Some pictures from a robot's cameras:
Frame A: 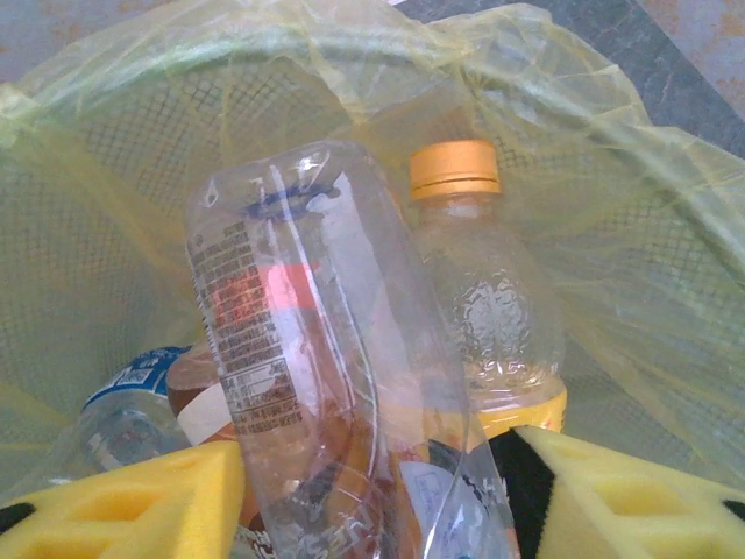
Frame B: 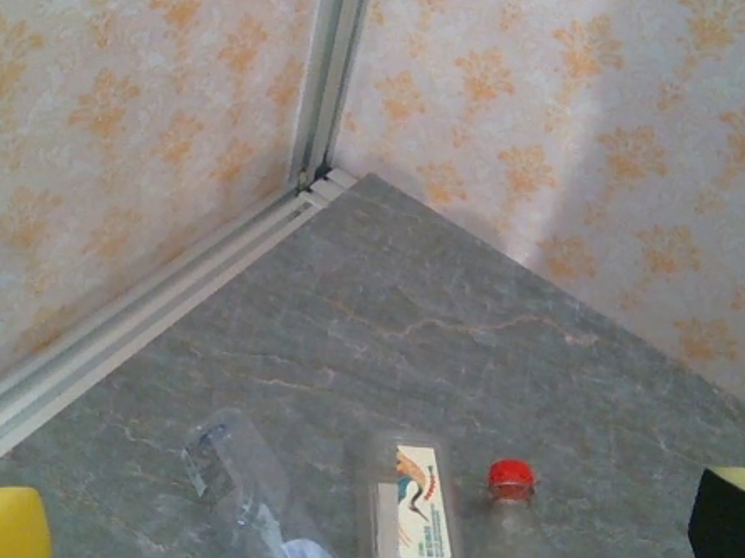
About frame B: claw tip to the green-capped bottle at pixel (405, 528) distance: 323mm
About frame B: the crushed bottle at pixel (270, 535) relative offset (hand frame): Left by 55mm, down by 237mm and forward by 204mm
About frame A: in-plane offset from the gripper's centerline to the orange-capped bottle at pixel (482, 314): Right by 33mm and up by 2mm
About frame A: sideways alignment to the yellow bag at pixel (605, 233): Right by 77mm
